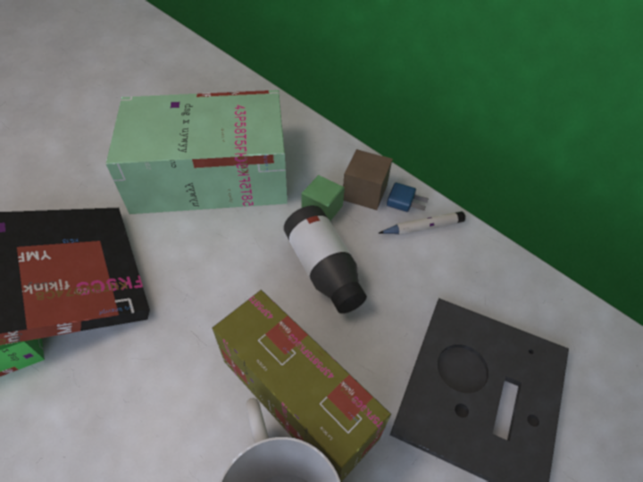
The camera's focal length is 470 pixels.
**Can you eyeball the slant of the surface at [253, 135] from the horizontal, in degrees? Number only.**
0

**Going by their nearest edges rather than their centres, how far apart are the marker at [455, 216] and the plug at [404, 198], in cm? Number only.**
1.2

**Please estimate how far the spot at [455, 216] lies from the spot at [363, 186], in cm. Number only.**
10.2

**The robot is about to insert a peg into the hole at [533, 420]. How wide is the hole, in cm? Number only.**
1.0

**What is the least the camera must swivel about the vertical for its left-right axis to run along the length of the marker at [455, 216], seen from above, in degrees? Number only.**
15

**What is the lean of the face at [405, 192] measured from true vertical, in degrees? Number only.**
90

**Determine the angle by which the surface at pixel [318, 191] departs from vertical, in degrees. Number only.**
90

